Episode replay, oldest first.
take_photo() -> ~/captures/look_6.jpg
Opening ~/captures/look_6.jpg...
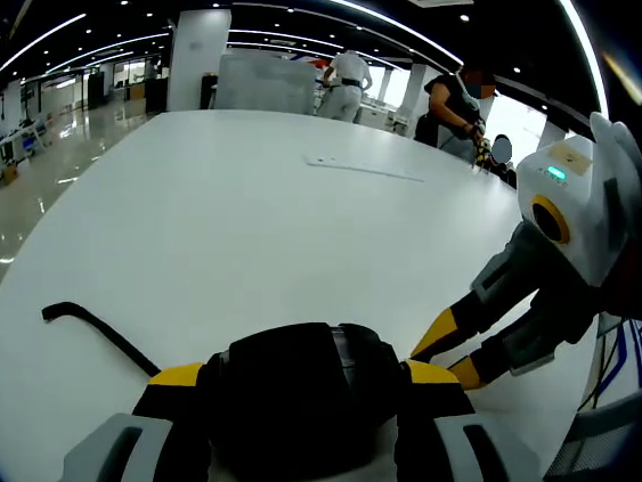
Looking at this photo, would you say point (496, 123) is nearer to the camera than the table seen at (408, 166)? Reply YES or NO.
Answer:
NO
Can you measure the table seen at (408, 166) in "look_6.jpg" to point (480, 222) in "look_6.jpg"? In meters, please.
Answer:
around 0.264m
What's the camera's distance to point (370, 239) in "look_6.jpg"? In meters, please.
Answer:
around 0.291m
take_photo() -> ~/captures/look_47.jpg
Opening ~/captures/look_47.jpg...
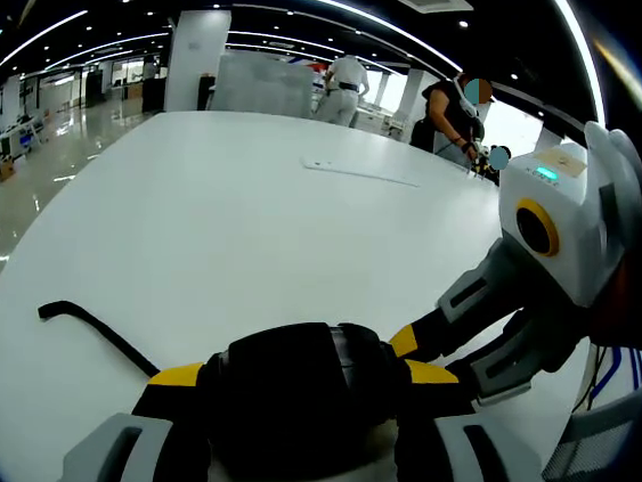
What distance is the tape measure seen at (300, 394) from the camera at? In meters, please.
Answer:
around 0.067m
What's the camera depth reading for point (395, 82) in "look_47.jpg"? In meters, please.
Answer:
around 5.172m
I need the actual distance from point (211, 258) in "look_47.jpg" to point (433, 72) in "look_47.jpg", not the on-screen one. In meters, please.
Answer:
around 6.575m
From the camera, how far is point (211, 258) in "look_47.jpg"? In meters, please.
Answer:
around 0.210m
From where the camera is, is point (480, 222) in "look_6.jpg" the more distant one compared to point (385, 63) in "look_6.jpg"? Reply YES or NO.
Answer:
NO
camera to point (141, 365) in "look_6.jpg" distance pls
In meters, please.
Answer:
around 0.102m
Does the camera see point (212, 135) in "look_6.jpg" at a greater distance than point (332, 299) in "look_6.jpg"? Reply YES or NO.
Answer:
YES
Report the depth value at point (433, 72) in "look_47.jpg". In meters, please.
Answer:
around 4.366m
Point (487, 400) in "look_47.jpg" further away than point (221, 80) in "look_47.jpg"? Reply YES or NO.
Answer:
NO
